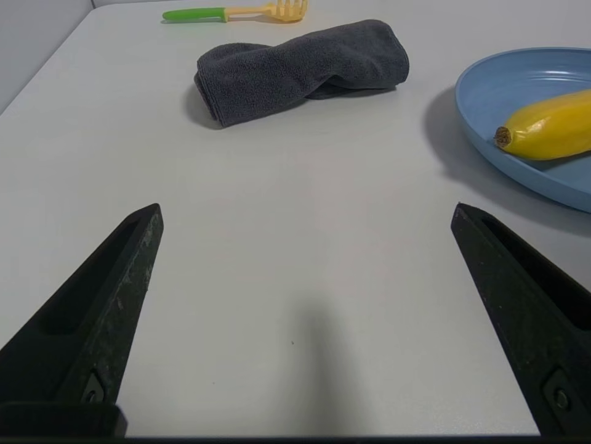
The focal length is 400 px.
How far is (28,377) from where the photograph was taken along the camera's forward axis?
0.205 ft

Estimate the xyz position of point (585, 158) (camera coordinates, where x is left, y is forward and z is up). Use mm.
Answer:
(-188, 266, 41)

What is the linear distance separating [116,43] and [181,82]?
13.9 centimetres

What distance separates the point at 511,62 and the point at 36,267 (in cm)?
36.9

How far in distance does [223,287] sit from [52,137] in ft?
0.680

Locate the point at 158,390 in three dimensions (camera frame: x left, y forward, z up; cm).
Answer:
(5.9, 16.5, -7.2)

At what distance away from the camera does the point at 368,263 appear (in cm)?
21.4

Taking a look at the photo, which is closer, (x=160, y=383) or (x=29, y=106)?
(x=160, y=383)

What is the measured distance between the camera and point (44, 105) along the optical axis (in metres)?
0.334

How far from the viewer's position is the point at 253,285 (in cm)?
20.3

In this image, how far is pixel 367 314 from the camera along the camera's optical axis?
0.192 m

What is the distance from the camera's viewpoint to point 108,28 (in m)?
0.466

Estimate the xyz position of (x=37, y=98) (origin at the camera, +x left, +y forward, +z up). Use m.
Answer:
(0.233, 0.343, 0.111)

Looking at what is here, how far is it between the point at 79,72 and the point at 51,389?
1.318 ft

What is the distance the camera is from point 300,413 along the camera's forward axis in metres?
0.160

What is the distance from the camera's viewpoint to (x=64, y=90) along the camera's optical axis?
0.354m

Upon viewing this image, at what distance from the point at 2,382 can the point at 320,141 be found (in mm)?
254

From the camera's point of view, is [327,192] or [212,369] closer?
[212,369]

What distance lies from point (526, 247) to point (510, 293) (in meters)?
0.013

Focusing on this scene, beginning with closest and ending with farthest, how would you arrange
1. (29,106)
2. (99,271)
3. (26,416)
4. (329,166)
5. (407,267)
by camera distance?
(26,416) → (99,271) → (407,267) → (329,166) → (29,106)

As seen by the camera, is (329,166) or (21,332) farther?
(329,166)

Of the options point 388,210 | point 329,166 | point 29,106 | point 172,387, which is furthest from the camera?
point 29,106

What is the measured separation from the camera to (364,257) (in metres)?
0.216
